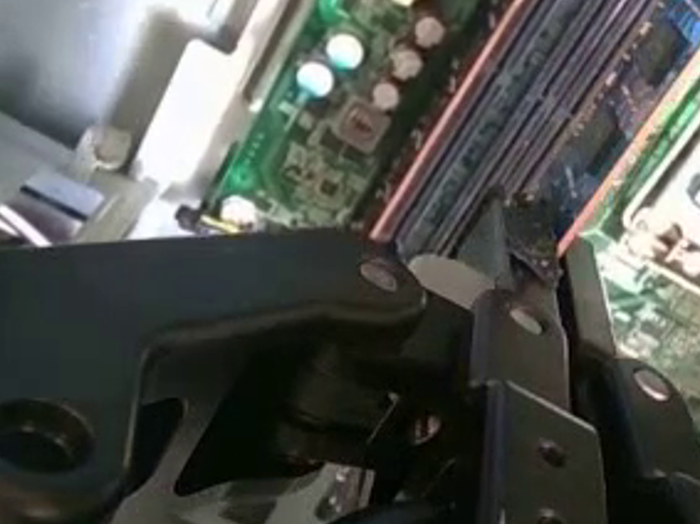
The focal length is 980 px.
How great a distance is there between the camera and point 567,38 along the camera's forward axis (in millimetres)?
222

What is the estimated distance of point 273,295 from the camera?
10.0cm

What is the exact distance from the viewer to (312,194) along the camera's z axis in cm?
25.4

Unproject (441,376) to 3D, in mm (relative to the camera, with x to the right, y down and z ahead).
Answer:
(11, 14, 116)

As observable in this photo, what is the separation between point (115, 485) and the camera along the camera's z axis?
0.234 ft

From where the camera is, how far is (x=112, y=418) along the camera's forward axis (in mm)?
76

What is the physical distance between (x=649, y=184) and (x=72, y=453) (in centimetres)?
19.4

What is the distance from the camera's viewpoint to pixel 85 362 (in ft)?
0.263

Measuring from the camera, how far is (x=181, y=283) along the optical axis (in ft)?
0.311

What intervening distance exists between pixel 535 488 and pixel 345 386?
0.033m

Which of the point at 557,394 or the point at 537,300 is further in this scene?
the point at 537,300

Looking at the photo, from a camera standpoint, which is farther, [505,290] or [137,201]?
[137,201]

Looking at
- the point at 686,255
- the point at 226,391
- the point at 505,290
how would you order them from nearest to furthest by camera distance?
the point at 226,391
the point at 505,290
the point at 686,255

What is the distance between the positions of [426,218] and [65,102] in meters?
0.099

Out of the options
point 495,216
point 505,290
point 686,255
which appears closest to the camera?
point 505,290

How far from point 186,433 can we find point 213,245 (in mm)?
19

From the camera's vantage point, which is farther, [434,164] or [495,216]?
[434,164]

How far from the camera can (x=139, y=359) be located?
8.3 cm

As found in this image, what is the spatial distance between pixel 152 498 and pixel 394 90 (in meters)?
0.147

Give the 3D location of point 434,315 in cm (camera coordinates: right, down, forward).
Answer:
(1.1, 0.7, 12.3)

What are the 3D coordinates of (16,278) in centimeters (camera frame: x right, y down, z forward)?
(-2.8, 0.1, 8.6)

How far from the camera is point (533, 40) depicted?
223 millimetres

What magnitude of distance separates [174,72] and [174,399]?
18.0cm
